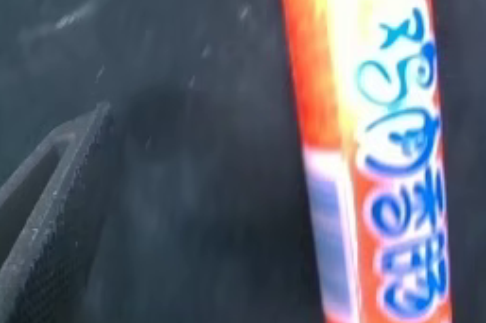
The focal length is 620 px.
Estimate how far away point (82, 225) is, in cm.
10.7
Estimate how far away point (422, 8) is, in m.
0.11
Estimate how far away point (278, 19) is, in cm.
13.1
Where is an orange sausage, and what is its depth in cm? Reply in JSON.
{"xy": [367, 101], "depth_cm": 11.4}
